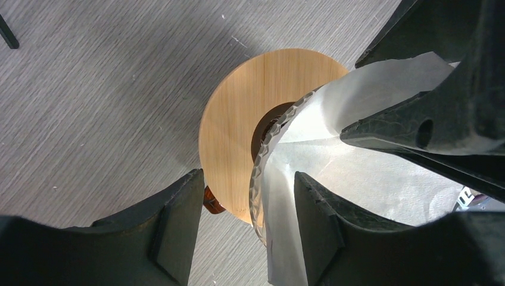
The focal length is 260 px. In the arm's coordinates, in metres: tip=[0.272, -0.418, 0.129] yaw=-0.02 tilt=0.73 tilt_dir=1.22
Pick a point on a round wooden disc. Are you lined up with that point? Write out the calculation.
Round wooden disc: pixel (279, 75)
Where the gripper would land if it went straight down: (242, 169)
Offset right in the image ≈ 0.023 m
Offset up in the image ≈ 0.057 m
Image right, in the arm's axes = (cos(yaw), sin(yaw)) = (cos(-0.02), sin(-0.02)) = (1.000, -0.020)
Image up, in the arm's axes = (-sin(yaw), cos(yaw)) = (0.020, 1.000)
Move = offset right × image right + offset up × image up = 0.023 × (1.000, -0.020) + 0.057 × (0.020, 1.000) = (0.024, 0.057) m
New position = tip + move = (0.272, -0.418) + (0.024, 0.057) = (0.296, -0.361) m
Distance to move = √(0.024² + 0.057²) = 0.062 m
Lined up (within 0.02 m)? 0.062 ≥ 0.02, so no
